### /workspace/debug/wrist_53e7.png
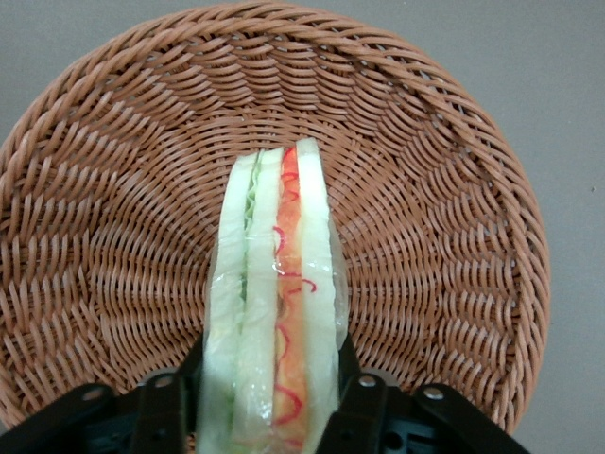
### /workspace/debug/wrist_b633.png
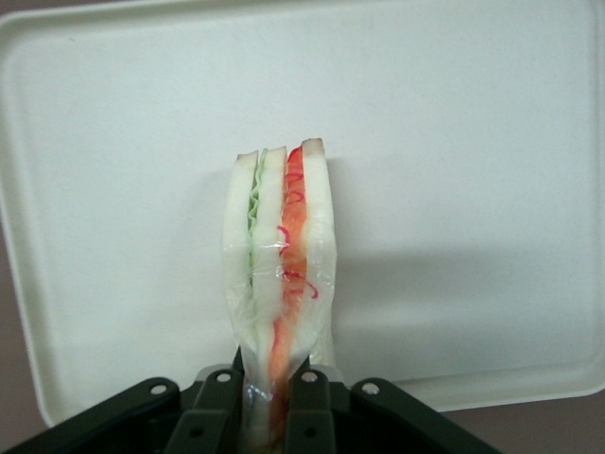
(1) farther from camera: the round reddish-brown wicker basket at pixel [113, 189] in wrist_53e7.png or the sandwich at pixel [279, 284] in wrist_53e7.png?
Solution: round reddish-brown wicker basket
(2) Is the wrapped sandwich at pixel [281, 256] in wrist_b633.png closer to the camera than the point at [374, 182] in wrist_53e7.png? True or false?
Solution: True
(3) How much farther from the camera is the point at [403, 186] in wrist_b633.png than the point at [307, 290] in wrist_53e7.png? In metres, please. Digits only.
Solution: 0.087
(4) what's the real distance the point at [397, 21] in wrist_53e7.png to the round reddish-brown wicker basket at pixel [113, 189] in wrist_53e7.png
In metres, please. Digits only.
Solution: 0.203
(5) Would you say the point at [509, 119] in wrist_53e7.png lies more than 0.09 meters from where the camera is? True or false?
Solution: True
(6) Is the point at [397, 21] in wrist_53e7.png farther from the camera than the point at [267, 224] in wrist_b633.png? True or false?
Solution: True
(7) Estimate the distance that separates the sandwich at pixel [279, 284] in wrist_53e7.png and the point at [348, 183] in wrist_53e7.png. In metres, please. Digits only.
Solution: 0.101
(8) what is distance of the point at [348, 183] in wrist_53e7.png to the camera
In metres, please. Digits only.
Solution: 0.222
